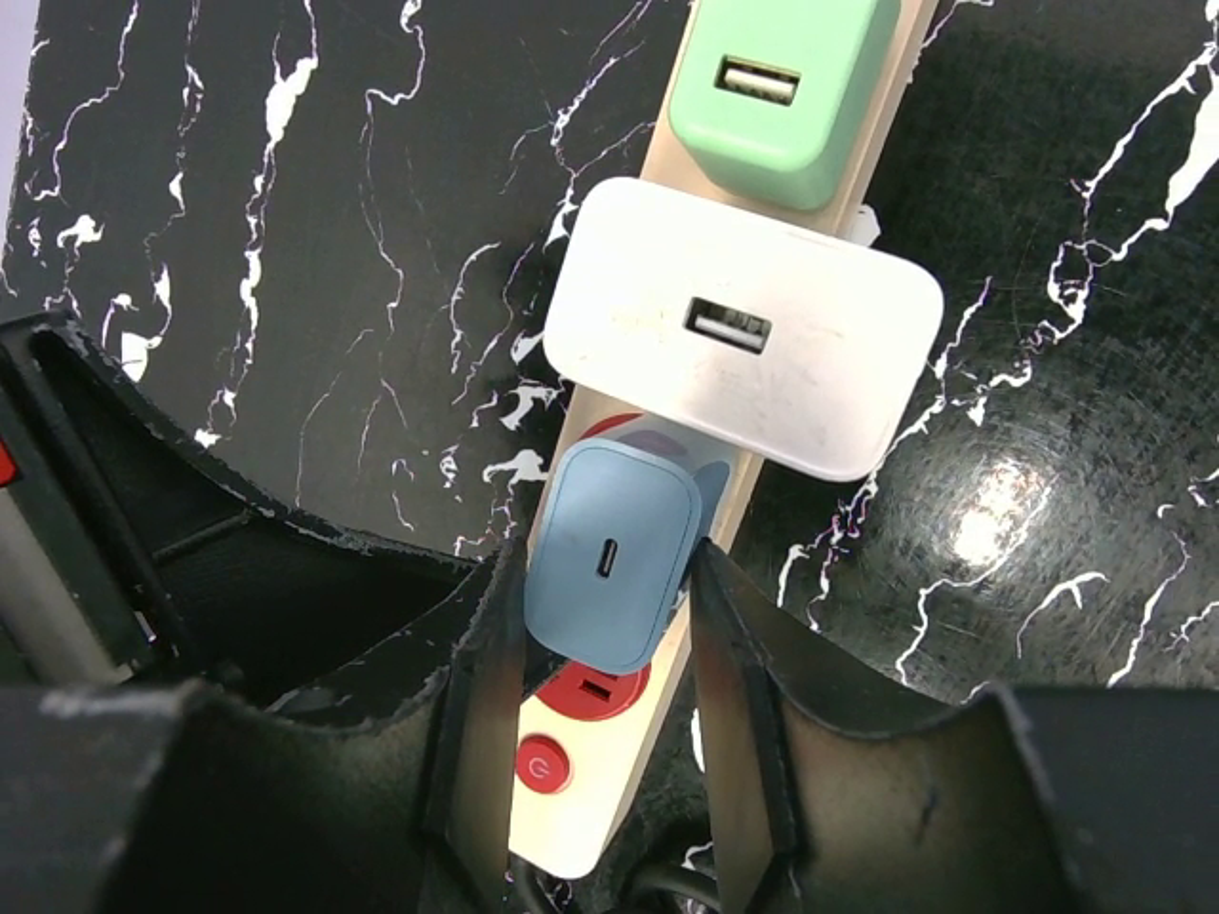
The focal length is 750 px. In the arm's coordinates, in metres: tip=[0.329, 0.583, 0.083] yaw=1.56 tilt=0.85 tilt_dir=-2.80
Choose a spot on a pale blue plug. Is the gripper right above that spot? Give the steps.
Pale blue plug: pixel (610, 553)
Spot straight below the gripper: (608, 562)
Gap right in the image ≈ 0.006 m
Gap up in the image ≈ 0.004 m
Image right, in the arm's axes = (cos(yaw), sin(yaw)) = (cos(1.56), sin(1.56)) = (0.011, 1.000)
Image up, in the arm's axes = (-sin(yaw), cos(yaw)) = (-1.000, 0.011)
Move = gap right × image right + gap up × image up = 0.006 × (0.011, 1.000) + 0.004 × (-1.000, 0.011) = (-0.004, 0.006) m
Target = tip + move = (0.329, 0.583) + (-0.004, 0.006) = (0.325, 0.589) m
Distance to move = √((-0.004)² + 0.006²) = 0.007 m
Lined up (within 0.02 m)? 0.007 < 0.02, so yes
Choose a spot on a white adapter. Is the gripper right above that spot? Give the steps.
White adapter: pixel (743, 334)
Spot straight below the gripper: (608, 562)
Gap right in the image ≈ 0.034 m
Gap up in the image ≈ 0.041 m
Image right, in the arm's axes = (cos(yaw), sin(yaw)) = (cos(1.56), sin(1.56)) = (0.011, 1.000)
Image up, in the arm's axes = (-sin(yaw), cos(yaw)) = (-1.000, 0.011)
Move = gap right × image right + gap up × image up = 0.034 × (0.011, 1.000) + 0.041 × (-1.000, 0.011) = (-0.041, 0.034) m
Target = tip + move = (0.329, 0.583) + (-0.041, 0.034) = (0.288, 0.617) m
Distance to move = √((-0.041)² + 0.034²) = 0.053 m
Lined up (within 0.02 m)? 0.053 ≥ 0.02, so no
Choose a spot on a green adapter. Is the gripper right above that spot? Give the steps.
Green adapter: pixel (779, 86)
Spot straight below the gripper: (608, 562)
Gap right in the image ≈ 0.036 m
Gap up in the image ≈ 0.078 m
Image right, in the arm's axes = (cos(yaw), sin(yaw)) = (cos(1.56), sin(1.56)) = (0.011, 1.000)
Image up, in the arm's axes = (-sin(yaw), cos(yaw)) = (-1.000, 0.011)
Move = gap right × image right + gap up × image up = 0.036 × (0.011, 1.000) + 0.078 × (-1.000, 0.011) = (-0.078, 0.037) m
Target = tip + move = (0.329, 0.583) + (-0.078, 0.037) = (0.251, 0.620) m
Distance to move = √((-0.078)² + 0.037²) = 0.086 m
Lined up (within 0.02 m)? 0.086 ≥ 0.02, so no
